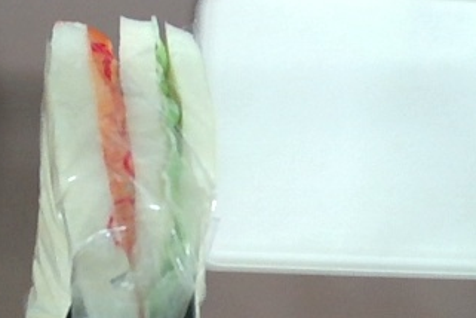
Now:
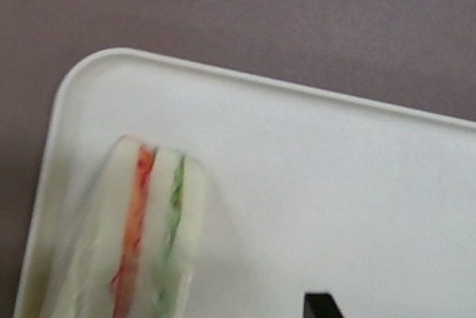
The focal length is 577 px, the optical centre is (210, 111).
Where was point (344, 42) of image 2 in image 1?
out of view
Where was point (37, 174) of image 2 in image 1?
hidden
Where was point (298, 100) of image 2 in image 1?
out of view
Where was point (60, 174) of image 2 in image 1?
[205, 57]
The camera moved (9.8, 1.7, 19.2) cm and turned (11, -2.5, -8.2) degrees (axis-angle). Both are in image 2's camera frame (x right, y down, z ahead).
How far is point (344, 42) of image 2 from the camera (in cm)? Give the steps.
In image 1: out of view, so can't triangulate
Depth ≈ 31.0 cm
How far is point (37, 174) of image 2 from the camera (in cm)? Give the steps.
In image 1: hidden, so can't triangulate
Depth ≈ 31.2 cm
